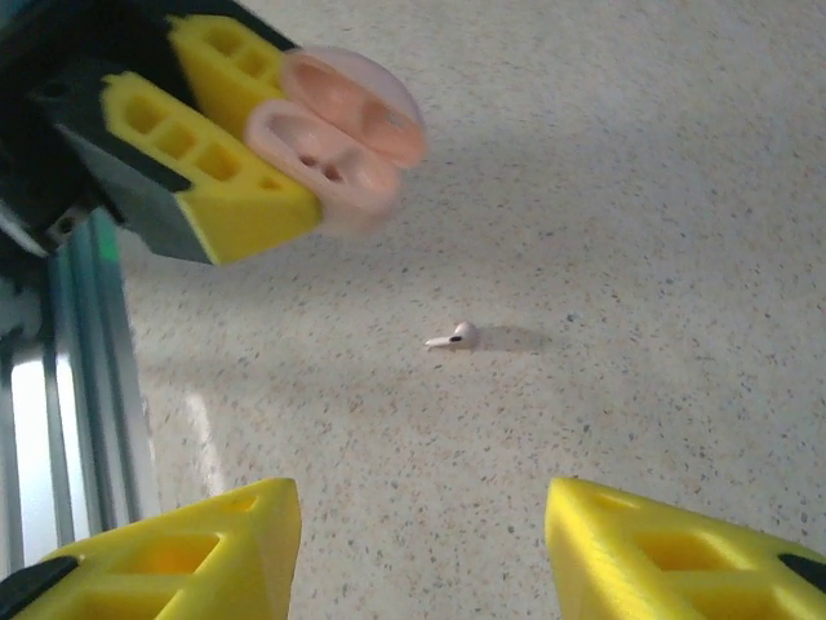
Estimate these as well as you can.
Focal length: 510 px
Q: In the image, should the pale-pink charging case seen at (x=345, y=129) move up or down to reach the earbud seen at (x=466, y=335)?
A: down
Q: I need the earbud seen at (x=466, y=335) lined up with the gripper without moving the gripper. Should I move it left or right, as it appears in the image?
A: left
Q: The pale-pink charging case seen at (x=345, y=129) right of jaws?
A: Nope
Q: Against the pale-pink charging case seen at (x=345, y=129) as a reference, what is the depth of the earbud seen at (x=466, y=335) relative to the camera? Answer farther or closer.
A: farther
